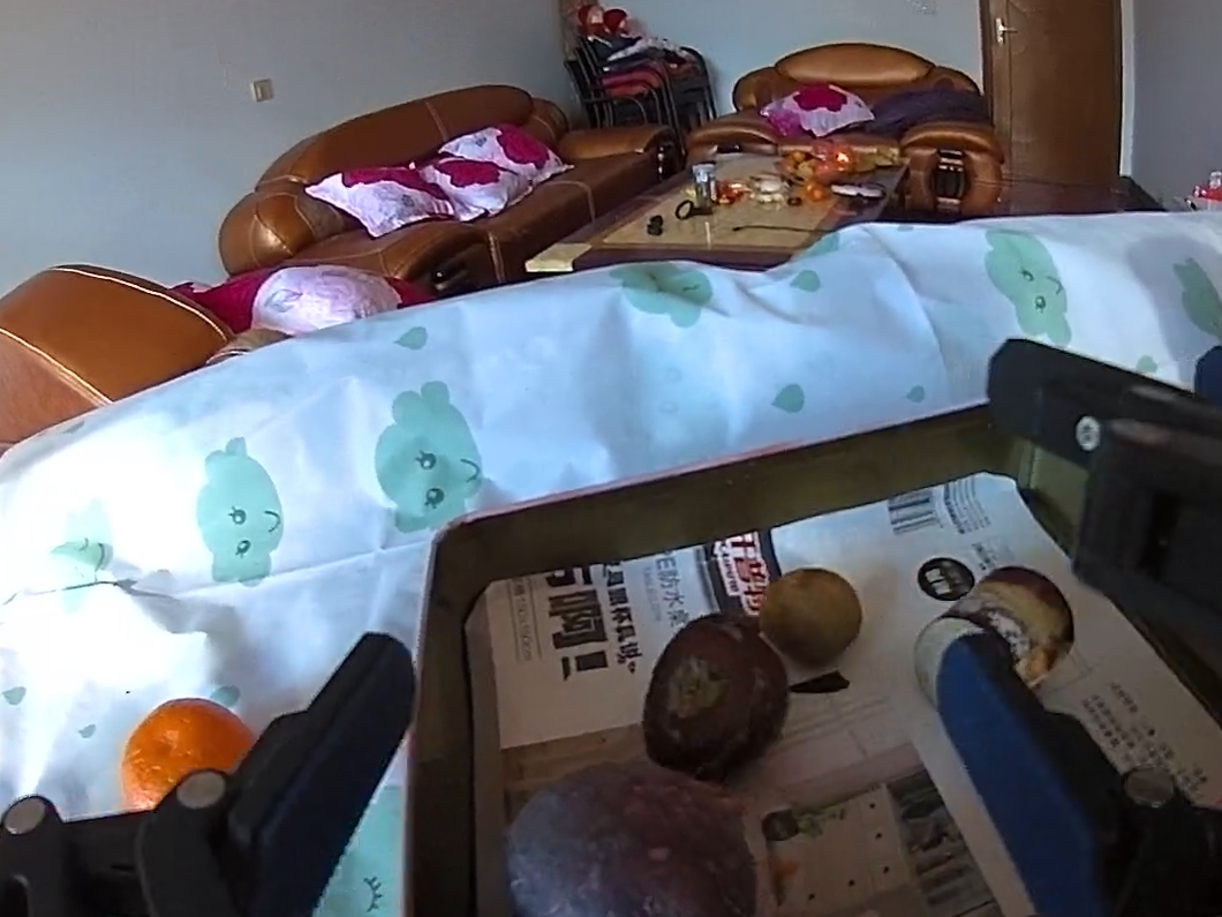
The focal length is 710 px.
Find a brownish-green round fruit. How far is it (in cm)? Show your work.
Position in the image: (811, 609)
Edge pixels: (774, 582), (846, 646)
Apparent size = sqrt((846 - 774)**2 + (646 - 582)**2) = 96 px
Actual size ~ 2.6 cm
Distance from the camera = focal length * actual size / apparent size = 710 * 2.6 / 96 = 19.2 cm
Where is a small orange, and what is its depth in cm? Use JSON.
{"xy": [189, 735], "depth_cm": 14.7}
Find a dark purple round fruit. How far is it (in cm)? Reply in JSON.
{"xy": [632, 874], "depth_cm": 10.2}
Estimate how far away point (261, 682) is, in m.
0.20
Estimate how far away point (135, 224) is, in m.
1.80
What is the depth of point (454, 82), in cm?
316.0
